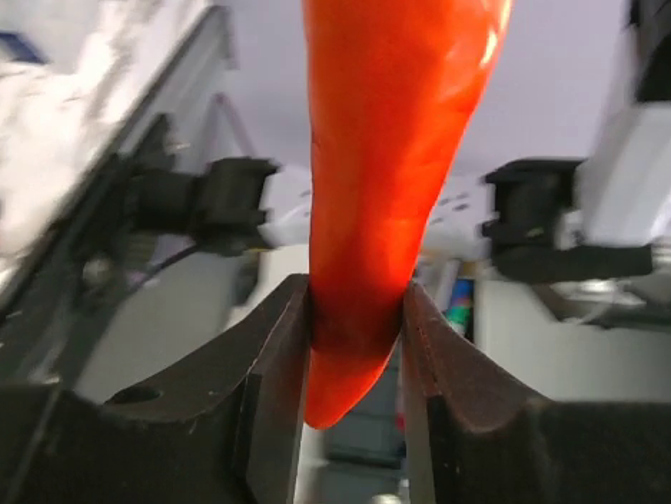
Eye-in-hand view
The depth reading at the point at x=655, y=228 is 380 millimeters.
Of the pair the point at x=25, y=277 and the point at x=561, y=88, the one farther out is the point at x=561, y=88.
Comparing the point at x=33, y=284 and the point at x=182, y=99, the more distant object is the point at x=182, y=99.
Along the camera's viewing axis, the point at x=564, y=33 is 650 millimeters out.
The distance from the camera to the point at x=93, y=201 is 482 millimeters.
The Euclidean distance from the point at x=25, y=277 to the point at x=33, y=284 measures 11 millimeters.
